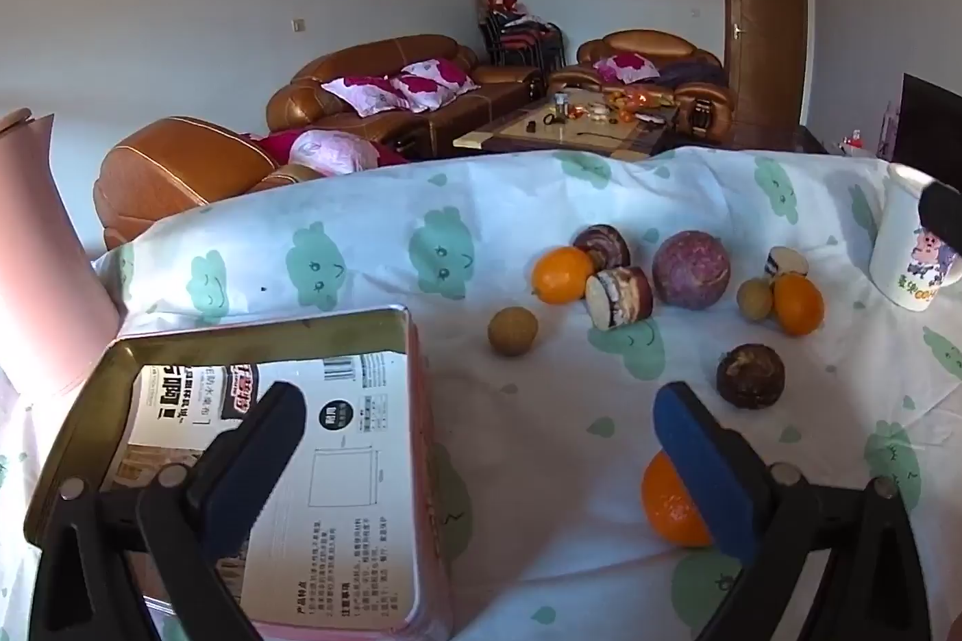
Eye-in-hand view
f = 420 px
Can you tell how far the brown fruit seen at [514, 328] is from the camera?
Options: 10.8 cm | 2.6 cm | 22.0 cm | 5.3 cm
22.0 cm

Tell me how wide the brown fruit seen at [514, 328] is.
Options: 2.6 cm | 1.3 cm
2.6 cm

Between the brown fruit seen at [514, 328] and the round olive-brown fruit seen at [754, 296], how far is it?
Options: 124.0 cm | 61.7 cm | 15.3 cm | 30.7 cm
15.3 cm

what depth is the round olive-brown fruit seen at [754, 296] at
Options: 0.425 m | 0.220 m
0.220 m

